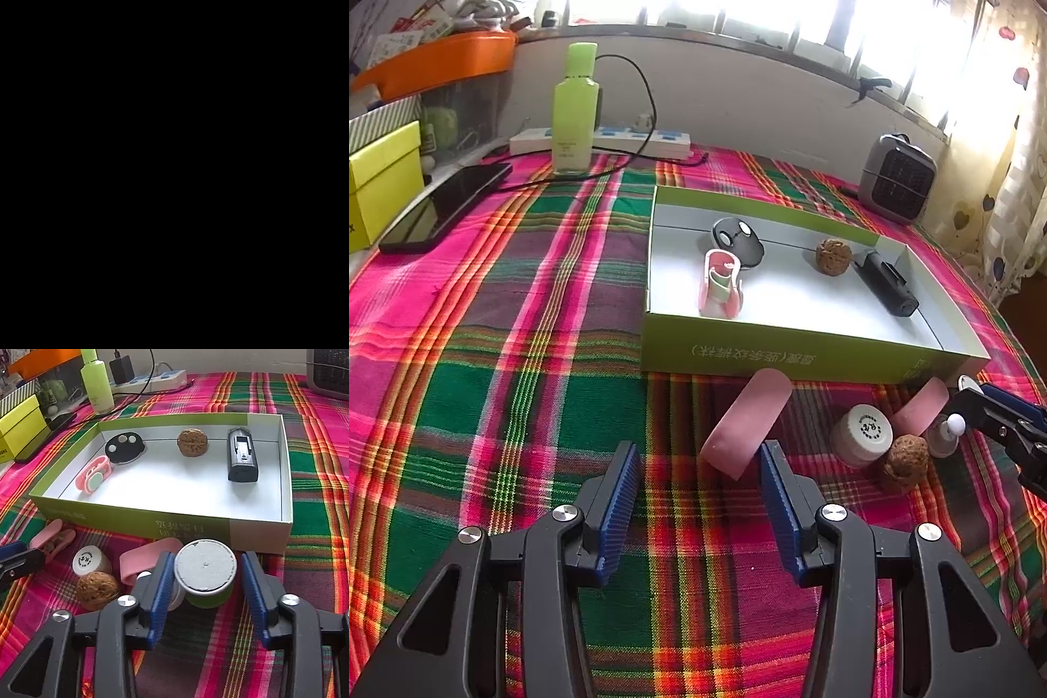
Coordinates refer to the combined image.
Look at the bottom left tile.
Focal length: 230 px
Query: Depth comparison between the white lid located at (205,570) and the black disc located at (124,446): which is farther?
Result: the black disc
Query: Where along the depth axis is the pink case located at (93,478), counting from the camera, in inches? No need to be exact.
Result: 8 in
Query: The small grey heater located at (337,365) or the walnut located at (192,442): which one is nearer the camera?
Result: the walnut
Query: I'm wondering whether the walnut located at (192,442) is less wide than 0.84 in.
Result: no
